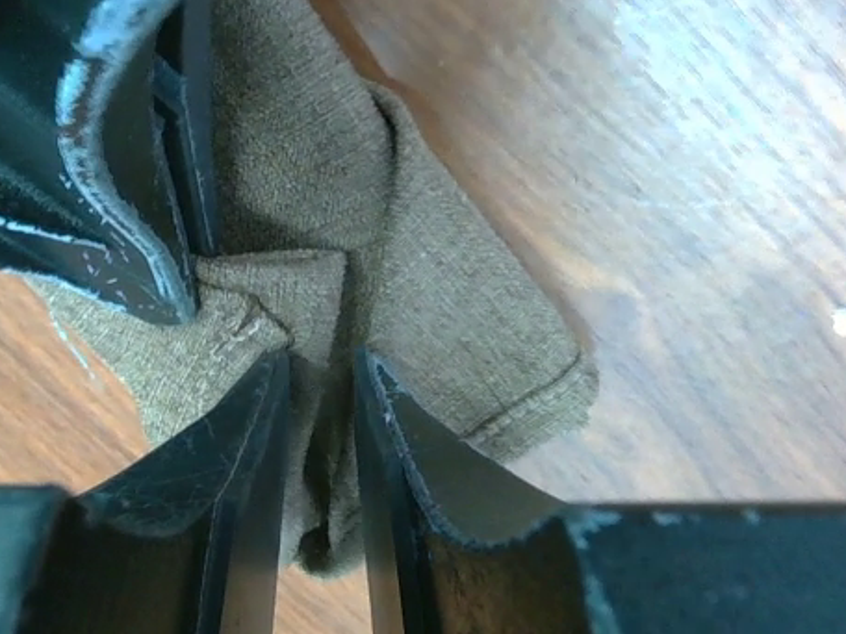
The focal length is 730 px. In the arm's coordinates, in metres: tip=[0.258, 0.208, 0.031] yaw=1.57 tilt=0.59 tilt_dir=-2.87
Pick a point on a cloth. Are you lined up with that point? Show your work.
Cloth: at (357, 243)
Where the gripper would land: (319, 363)
Error right in the picture ≈ 0.007 m
Error up in the picture ≈ 0.024 m
Picture right, in the arm's axes = (cos(yaw), sin(yaw)) = (cos(1.57), sin(1.57)) = (0.001, 1.000)
Picture up, in the arm's axes = (-sin(yaw), cos(yaw)) = (-1.000, 0.001)
Move = error right × picture right + error up × picture up = 0.007 × (0.001, 1.000) + 0.024 × (-1.000, 0.001) = (-0.024, 0.007) m
Target = tip + move = (0.258, 0.208) + (-0.024, 0.007) = (0.234, 0.215) m
Length of the move = √((-0.024)² + 0.007²) = 0.025 m
Lined up (within 0.02 m)? 0.025 ≥ 0.02, so no
